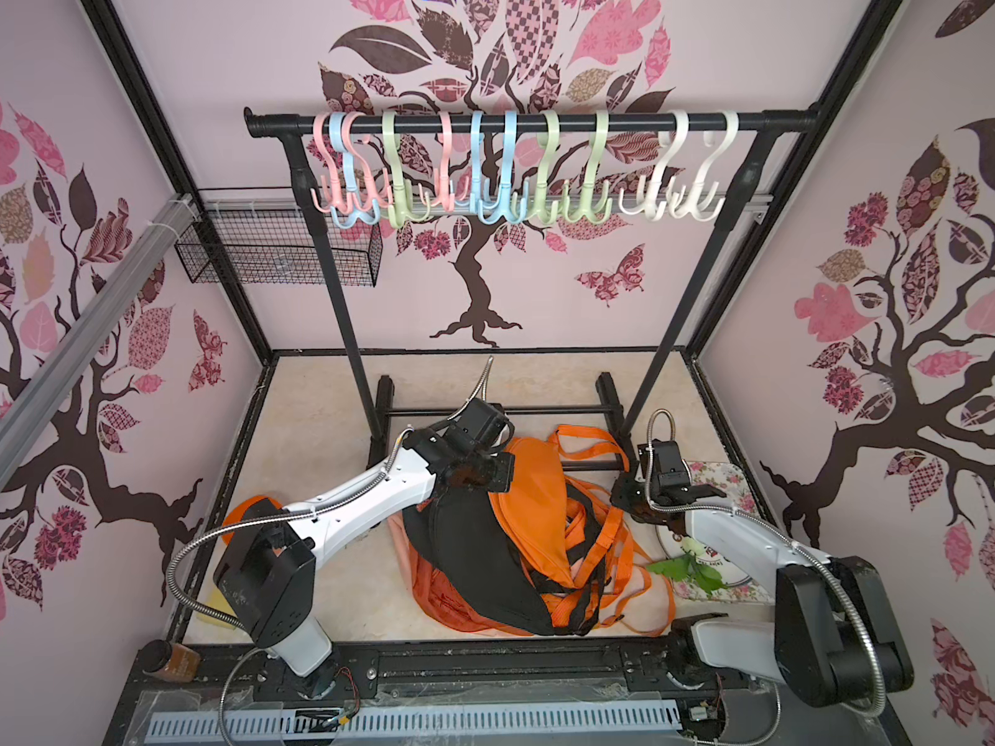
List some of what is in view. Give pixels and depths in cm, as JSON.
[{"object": "black base rail", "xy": [510, 672], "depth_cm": 76.2}, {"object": "blue hook", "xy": [336, 123], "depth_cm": 51.2}, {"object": "brown jar black lid", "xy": [179, 661], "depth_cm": 71.5}, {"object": "black clothes rack", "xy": [762, 128], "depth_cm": 52.9}, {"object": "black wire basket", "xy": [256, 250], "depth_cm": 123.5}, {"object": "white slotted cable duct", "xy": [657, 712], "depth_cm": 71.7}]
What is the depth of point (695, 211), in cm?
60.4
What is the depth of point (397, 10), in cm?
70.9
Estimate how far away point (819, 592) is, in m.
0.44
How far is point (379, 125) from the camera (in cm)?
51.2
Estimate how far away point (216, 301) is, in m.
1.05
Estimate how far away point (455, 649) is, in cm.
78.0
